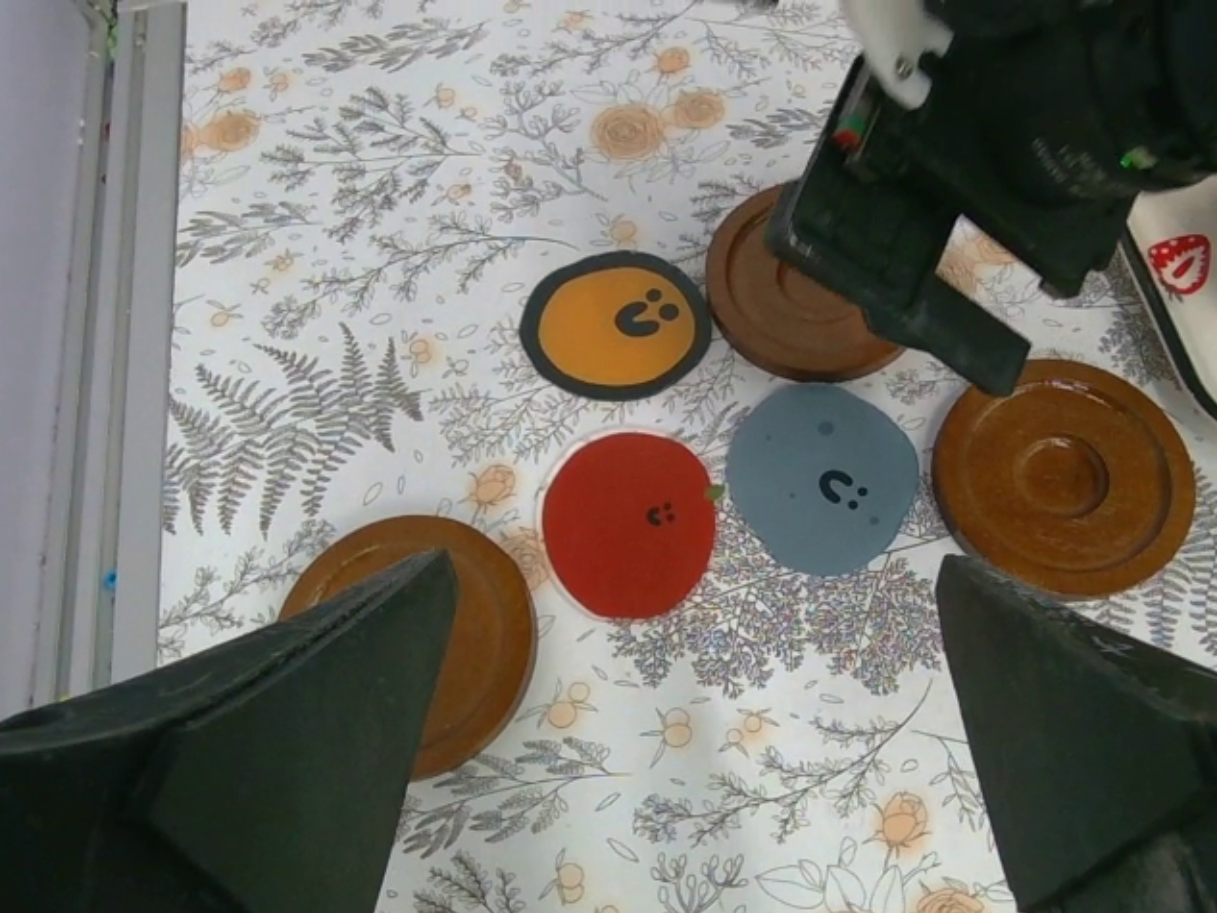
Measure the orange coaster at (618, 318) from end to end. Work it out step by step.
Real size ≈ 8.8 cm
Opposite edges: (532, 361), (700, 294)
Size in pixels = √((700 − 532)² + (361 − 294)²) = 181 px
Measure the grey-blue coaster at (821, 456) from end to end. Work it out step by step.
Real size ≈ 8.3 cm
Opposite edges: (737, 431), (898, 528)
Size in pixels = √((898 − 737)² + (528 − 431)²) = 188 px
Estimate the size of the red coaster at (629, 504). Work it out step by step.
Real size ≈ 8.4 cm
Opposite edges: (629, 433), (629, 617)
Size in pixels = 617 − 433 = 184 px
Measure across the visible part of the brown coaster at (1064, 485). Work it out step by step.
Real size ≈ 10.9 cm
Opposite edges: (946, 418), (1185, 537)
Size in pixels = √((1185 − 946)² + (537 − 418)²) = 267 px
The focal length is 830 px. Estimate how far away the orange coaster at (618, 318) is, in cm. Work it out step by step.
Depth = focal length × real size ÷ size in pixels = 830 × 8.8 ÷ 181 = 40.4 cm
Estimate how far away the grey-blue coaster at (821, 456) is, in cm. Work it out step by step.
Depth = focal length × real size ÷ size in pixels = 830 × 8.3 ÷ 188 = 36.6 cm
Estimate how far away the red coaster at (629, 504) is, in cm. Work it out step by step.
Depth = focal length × real size ÷ size in pixels = 830 × 8.4 ÷ 184 = 37.9 cm
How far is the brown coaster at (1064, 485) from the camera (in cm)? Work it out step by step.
Depth = focal length × real size ÷ size in pixels = 830 × 10.9 ÷ 267 = 33.9 cm
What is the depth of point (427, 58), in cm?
47.1
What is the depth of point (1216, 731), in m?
0.07
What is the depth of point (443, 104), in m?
0.46
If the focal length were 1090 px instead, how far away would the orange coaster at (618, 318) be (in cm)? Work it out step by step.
Depth = focal length × real size ÷ size in pixels = 1090 × 8.8 ÷ 181 = 53.0 cm
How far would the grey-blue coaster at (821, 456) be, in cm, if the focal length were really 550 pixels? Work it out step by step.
Depth = focal length × real size ÷ size in pixels = 550 × 8.3 ÷ 188 = 24.3 cm
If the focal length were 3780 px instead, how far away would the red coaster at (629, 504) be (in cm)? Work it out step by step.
Depth = focal length × real size ÷ size in pixels = 3780 × 8.4 ÷ 184 = 172.6 cm
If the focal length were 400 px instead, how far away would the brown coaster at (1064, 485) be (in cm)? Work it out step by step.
Depth = focal length × real size ÷ size in pixels = 400 × 10.9 ÷ 267 = 16.3 cm
